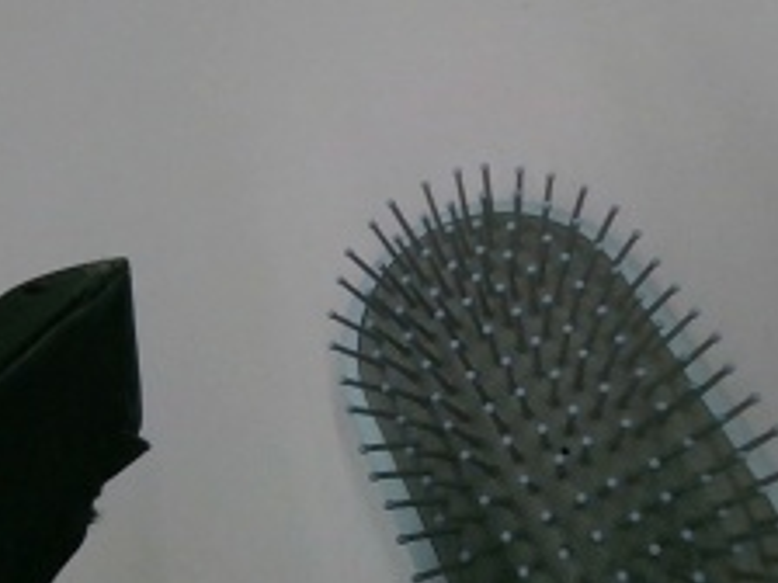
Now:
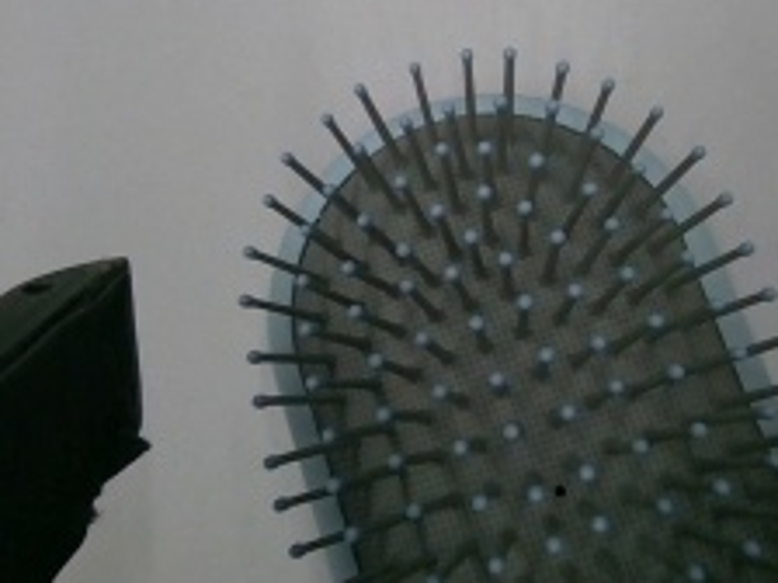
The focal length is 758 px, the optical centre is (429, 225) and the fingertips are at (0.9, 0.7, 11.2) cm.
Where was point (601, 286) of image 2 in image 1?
[585, 334]
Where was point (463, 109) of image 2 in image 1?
[465, 199]
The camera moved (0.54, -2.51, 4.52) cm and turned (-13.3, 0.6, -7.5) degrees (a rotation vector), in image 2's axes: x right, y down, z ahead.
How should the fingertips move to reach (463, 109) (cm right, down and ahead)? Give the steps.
In image 1: (465, 199)
Lens distortion: small
Corrected for the turn = (465, 199) rotated by (13.3, -0.6, 7.5) degrees = (473, 23)
Disparity in y = 23 - 109 = -86 px
Pixels from centre = 23 - 225 = -202 px
Depth = (focal length * move down - pixels from centre * move ahead) / disparity = (758 * (-2.51) - (-202) * 4.52) / (-86) = (-1902.58 - (-913.04)) / (-86) = -989.54 / (-86) = 11.5 cm
Right of the camera = (x - centre x) * depth / focal length = (463 - 429) * 11.5 / 758 = 0.5 cm
Down from the camera = (y - centre y) * depth / focal length = (109 - 225) * 11.5 / 758 = -1.8 cm
Offset = (right, down, depth) - fingertips = (0.5, -1.8, 11.5) - (0.9, 0.7, 11.2) = (-0.4, -2.5, 0.3) cm
If I closed now, would that point be between the fingertips? no
